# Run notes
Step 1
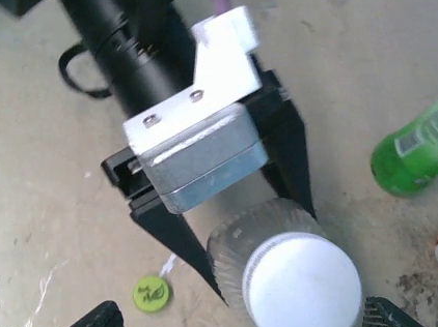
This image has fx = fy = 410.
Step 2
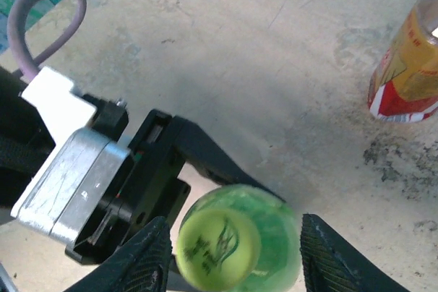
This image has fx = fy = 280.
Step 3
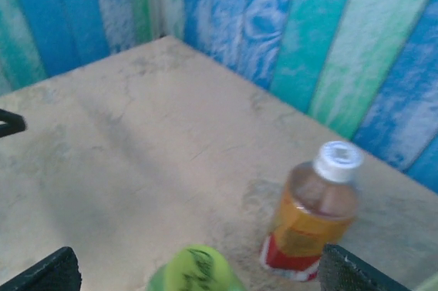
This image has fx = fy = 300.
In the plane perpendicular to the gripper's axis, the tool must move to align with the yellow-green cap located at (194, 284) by 0.002 m to the left and 0.038 m down.
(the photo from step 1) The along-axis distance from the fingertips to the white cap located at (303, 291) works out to 0.036 m.
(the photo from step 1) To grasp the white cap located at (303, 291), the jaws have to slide right.
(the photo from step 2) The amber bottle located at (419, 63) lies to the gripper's right.
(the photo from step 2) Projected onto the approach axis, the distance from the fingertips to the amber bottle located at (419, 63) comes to 0.163 m.
